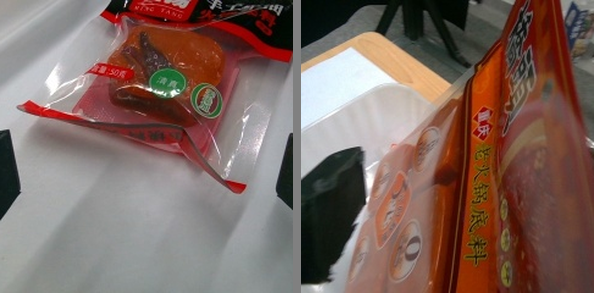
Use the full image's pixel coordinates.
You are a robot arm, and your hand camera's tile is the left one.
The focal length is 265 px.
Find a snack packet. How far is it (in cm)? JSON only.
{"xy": [164, 85], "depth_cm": 12.2}
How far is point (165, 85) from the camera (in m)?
0.122
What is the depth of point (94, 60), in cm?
16.0
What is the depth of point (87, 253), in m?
0.113
